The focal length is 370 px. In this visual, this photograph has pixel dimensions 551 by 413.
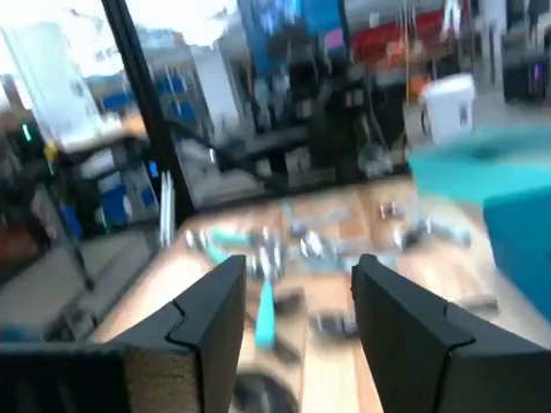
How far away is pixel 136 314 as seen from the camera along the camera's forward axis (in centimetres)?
46.0

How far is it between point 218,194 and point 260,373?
531mm

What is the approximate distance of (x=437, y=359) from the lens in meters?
0.063

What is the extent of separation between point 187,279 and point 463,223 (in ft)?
1.233

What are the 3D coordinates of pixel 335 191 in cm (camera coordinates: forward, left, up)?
(73.4, -11.7, 3.0)

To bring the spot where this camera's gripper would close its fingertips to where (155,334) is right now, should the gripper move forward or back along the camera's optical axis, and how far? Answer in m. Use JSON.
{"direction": "back", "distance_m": 0.048}

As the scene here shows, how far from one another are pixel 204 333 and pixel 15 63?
3.080 metres

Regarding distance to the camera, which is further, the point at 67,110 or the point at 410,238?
the point at 67,110

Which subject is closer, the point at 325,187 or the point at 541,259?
the point at 541,259

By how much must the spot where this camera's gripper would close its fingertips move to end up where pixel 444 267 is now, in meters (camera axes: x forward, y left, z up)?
(0.296, -0.175, -0.047)

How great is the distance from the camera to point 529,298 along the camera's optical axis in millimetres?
320

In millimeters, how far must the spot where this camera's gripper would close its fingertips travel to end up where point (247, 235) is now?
508

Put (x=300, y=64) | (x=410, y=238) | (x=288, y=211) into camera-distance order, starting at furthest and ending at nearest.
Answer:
1. (x=288, y=211)
2. (x=300, y=64)
3. (x=410, y=238)

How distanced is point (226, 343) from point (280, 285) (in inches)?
14.88

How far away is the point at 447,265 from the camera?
40.9cm

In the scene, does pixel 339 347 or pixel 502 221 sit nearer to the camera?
pixel 339 347

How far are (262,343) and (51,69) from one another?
287.8 centimetres

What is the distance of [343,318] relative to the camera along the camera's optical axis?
361 millimetres

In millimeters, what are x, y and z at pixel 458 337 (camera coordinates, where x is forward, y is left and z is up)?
(62, -30, -22)

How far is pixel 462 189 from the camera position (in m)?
0.566

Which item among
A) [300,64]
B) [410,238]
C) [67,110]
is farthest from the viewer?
[67,110]

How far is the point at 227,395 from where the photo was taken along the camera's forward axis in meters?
0.083

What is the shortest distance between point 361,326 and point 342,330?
26.1 centimetres

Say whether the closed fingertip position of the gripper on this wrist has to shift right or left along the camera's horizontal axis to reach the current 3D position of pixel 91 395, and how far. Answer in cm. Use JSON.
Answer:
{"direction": "left", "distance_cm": 2.5}

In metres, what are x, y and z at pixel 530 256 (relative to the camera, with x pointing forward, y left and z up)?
(0.289, -0.195, -0.038)

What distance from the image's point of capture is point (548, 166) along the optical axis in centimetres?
56.9

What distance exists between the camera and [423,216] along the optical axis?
53.3cm
